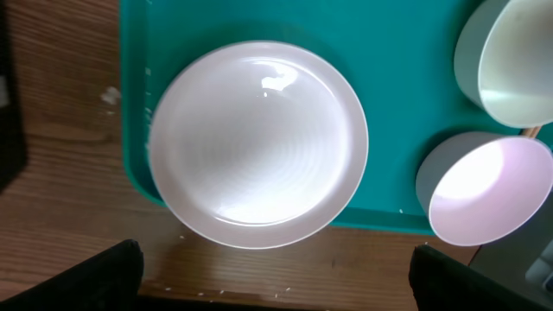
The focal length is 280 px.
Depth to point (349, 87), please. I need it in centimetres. 23.6 centimetres
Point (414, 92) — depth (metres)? 0.257 metres
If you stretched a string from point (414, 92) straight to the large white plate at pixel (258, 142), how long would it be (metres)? 0.150 metres
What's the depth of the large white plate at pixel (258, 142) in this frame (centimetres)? 25.7 centimetres
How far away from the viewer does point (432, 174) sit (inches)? 10.3 inches
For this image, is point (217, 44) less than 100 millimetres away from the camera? No
